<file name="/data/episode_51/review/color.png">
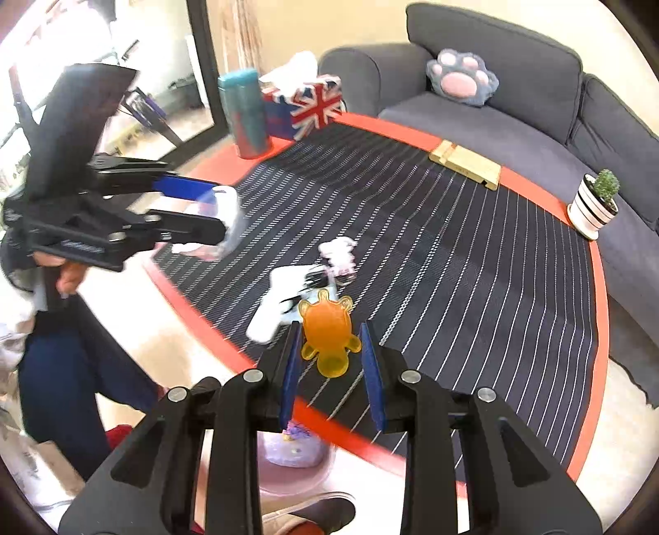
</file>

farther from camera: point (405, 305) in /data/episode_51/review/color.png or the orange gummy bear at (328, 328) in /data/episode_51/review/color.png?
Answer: point (405, 305) in /data/episode_51/review/color.png
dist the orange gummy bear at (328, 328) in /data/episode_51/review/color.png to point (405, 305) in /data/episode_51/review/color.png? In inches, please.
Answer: 5.6
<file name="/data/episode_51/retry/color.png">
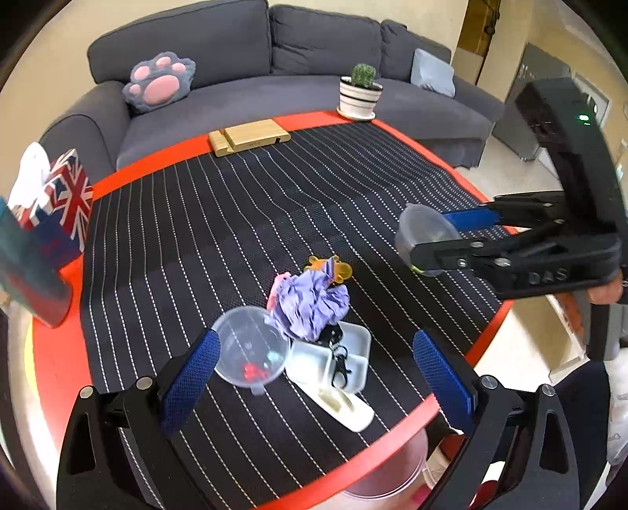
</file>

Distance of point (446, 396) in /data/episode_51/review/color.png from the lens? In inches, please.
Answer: 2.6
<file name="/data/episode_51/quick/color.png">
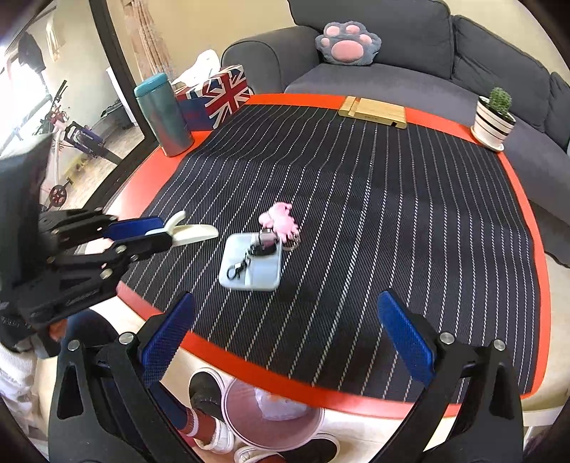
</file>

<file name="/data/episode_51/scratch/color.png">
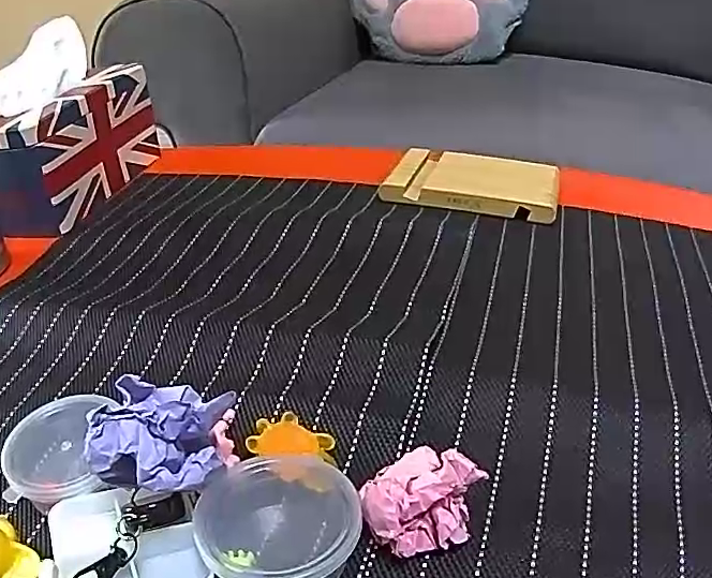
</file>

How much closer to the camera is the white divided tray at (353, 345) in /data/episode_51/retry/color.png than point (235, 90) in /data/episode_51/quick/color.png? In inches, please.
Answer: 9.2
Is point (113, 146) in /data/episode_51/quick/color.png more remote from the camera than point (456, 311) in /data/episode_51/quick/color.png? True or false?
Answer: true
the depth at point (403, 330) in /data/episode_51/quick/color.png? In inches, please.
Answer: 3.1
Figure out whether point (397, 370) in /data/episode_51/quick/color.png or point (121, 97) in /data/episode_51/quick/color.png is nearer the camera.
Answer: point (397, 370) in /data/episode_51/quick/color.png
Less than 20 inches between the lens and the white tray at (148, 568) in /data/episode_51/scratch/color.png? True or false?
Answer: true
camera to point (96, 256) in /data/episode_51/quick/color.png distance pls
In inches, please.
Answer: 4.3
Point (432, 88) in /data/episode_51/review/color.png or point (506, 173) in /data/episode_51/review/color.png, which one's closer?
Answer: point (506, 173) in /data/episode_51/review/color.png
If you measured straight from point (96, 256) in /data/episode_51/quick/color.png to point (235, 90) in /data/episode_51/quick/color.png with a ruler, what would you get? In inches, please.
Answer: 17.6
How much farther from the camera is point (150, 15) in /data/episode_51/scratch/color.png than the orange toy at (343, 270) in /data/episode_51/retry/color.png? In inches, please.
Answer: 19.7
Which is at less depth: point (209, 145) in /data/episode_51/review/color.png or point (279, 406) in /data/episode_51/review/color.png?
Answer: point (279, 406) in /data/episode_51/review/color.png
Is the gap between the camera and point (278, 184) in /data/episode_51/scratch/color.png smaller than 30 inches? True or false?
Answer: true
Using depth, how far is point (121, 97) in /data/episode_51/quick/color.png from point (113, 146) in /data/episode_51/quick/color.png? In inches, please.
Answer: 21.7
